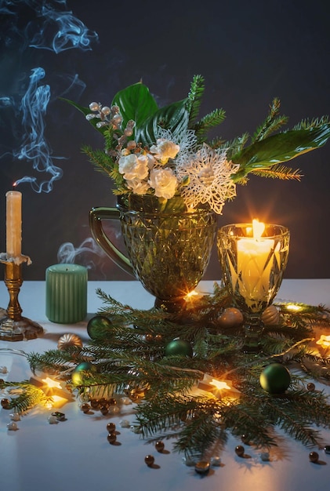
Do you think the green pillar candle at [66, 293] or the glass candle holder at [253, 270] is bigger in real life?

the glass candle holder

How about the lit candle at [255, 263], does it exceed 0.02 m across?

yes

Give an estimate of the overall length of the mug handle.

~0.11 m

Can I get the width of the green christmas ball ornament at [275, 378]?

~0.03 m

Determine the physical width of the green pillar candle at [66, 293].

~0.06 m

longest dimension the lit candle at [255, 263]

~0.10 m

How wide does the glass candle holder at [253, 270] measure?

~0.08 m

